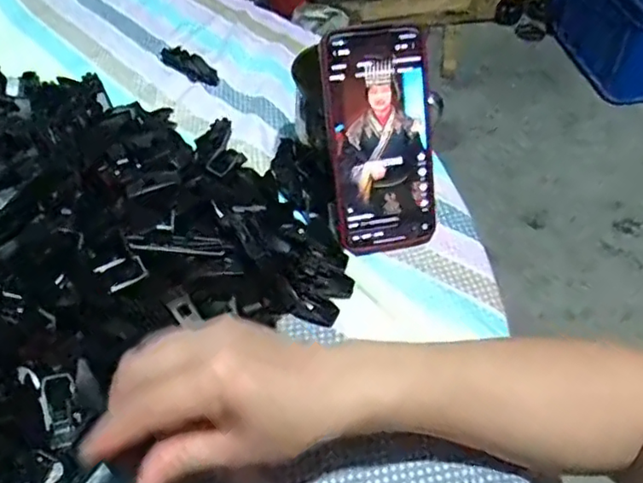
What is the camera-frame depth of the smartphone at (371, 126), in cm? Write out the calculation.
Edges: (369, 24), (390, 250)
Real size parallel to the image plane ≈ 16.4 cm
Size in the image = √((390 - 369)² + (250 - 24)²) = 227 px
Focal length ≈ 600 px
Depth = focal length × real size / size in the image = 600 × 16.4 / 227 = 43.3 cm
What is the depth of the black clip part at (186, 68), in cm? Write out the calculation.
Edges: (162, 48), (218, 83)
Real size parallel to the image plane ≈ 6.7 cm
Size in the image = √((218 - 162)² + (83 - 48)²) = 66 px
Depth = focal length × real size / size in the image = 600 × 6.7 / 66 = 60.9 cm
